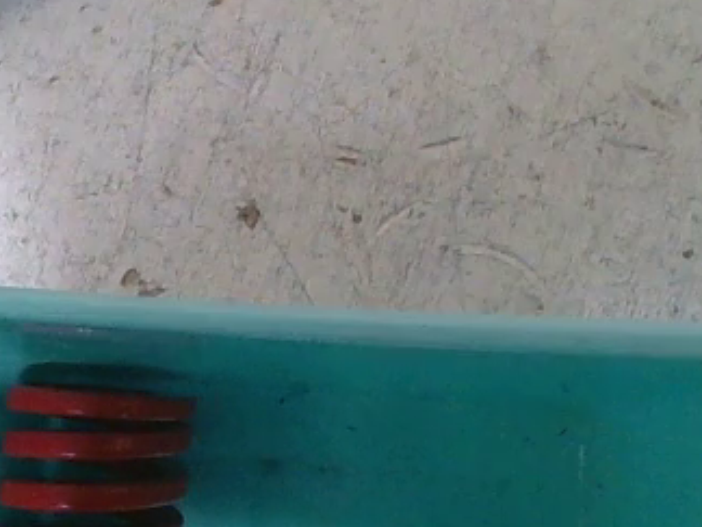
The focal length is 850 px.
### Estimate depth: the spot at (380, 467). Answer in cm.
Depth: 14.1 cm.

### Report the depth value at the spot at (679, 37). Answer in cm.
Close to 15.3 cm.

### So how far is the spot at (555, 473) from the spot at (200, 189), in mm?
Looks like 77 mm.

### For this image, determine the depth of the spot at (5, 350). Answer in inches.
Roughly 4.1 in.

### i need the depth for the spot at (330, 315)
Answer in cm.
7.8 cm or so.

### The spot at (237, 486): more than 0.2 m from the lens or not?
No

